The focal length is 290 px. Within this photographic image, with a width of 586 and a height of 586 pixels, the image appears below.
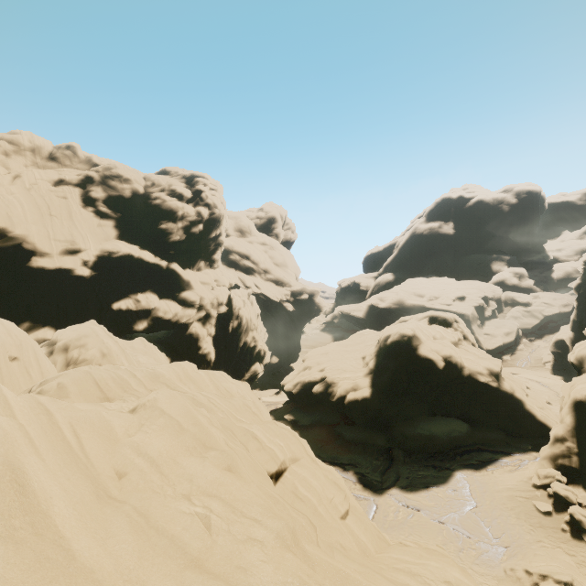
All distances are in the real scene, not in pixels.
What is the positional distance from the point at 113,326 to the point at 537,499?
41.6 metres

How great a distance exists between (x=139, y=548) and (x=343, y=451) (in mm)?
28220

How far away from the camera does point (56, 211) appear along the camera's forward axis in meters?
34.6

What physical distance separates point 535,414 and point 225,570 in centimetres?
3483

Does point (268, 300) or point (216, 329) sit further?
point (268, 300)

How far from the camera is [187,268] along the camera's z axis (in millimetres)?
42375

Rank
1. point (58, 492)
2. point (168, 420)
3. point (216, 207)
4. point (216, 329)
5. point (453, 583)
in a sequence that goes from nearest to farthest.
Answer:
point (58, 492) → point (168, 420) → point (453, 583) → point (216, 329) → point (216, 207)

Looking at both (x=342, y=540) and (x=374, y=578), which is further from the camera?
(x=342, y=540)

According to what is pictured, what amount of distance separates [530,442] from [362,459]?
15641mm

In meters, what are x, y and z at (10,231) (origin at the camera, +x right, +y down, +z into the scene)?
(-27.37, -5.99, 28.39)

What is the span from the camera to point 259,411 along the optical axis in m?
14.5

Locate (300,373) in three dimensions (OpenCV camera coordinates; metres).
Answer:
(1.07, 11.04, 40.38)

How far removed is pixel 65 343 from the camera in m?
22.5

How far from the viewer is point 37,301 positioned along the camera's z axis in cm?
3047

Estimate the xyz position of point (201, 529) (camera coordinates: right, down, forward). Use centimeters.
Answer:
(-145, 376, 465)

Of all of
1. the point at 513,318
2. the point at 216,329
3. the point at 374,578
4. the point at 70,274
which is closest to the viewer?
the point at 374,578

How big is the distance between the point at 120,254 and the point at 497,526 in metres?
42.7

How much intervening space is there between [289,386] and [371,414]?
12.4 metres

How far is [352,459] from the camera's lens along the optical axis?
27375mm

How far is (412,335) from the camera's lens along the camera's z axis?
29.8 meters

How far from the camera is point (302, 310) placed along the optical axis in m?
67.1

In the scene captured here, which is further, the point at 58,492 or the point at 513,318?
the point at 513,318

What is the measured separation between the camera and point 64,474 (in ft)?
14.6
